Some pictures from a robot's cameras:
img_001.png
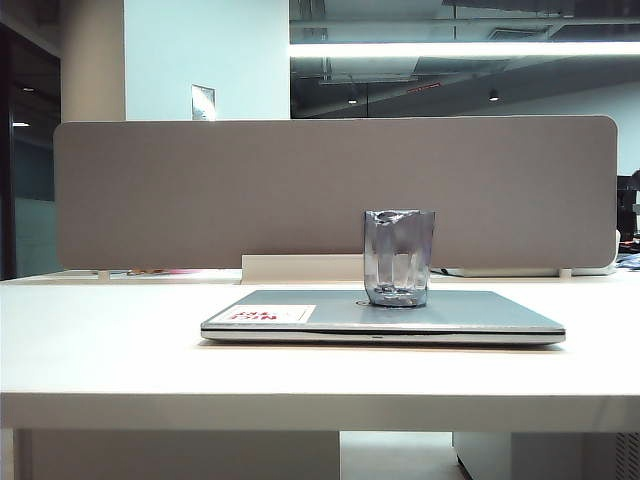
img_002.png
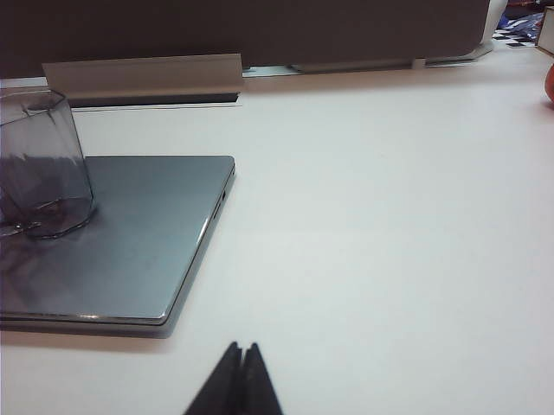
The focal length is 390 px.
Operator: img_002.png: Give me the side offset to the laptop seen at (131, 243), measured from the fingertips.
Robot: About 117 mm left.
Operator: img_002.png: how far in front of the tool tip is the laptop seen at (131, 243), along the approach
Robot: Around 192 mm forward.
